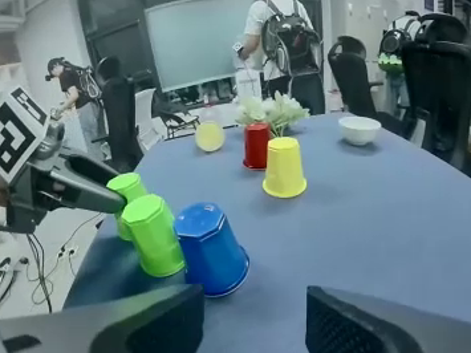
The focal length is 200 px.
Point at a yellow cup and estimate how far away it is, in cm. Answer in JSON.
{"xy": [285, 181], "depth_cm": 30.9}
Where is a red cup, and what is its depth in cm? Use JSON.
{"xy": [255, 132], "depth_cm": 37.1}
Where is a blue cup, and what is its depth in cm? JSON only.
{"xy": [218, 262], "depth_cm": 17.8}
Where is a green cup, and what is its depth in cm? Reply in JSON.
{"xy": [149, 220], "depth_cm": 19.1}
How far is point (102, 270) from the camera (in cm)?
22.7
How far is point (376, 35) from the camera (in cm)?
206.1
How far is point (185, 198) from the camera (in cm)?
34.7
